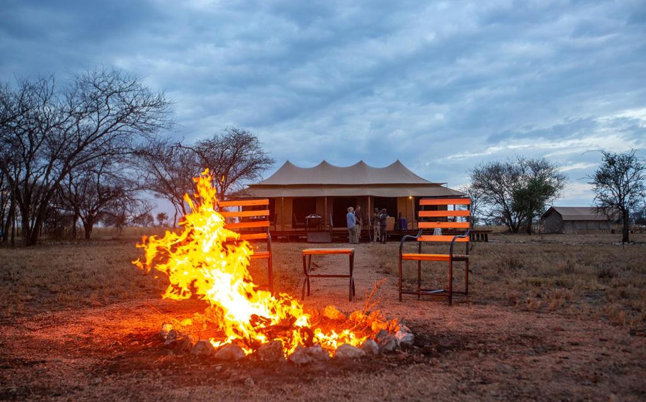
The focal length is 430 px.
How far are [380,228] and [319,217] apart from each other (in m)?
3.11

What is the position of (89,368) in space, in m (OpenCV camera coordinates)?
(-1.58, 1.14, 2.94)

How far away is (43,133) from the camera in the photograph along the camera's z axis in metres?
15.0

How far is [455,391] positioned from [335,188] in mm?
21316

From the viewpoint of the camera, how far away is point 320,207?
24.0 m

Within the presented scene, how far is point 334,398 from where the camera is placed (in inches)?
95.0

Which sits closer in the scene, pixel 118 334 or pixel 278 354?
pixel 278 354

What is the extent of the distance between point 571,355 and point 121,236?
23456mm

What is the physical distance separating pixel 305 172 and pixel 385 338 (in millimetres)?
21987

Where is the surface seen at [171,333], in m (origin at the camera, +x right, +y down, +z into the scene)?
(-1.19, 1.04, 3.40)

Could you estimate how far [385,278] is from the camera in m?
7.18

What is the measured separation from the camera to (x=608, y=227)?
34.3 metres

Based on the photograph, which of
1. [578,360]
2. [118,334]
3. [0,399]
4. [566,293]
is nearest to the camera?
[0,399]

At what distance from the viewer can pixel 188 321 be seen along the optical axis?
406 cm

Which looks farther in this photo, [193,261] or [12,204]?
[12,204]

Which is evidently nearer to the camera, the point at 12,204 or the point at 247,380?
the point at 247,380

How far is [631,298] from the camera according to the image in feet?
16.7

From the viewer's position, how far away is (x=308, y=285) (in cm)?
554

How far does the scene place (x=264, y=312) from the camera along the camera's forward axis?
3.70 metres

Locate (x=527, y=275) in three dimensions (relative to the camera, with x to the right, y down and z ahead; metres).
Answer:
(3.38, 1.24, 7.17)

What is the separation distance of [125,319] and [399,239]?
55.9 feet

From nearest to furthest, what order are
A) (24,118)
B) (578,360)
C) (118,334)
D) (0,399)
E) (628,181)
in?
(0,399), (578,360), (118,334), (24,118), (628,181)

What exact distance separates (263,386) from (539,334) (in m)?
2.41
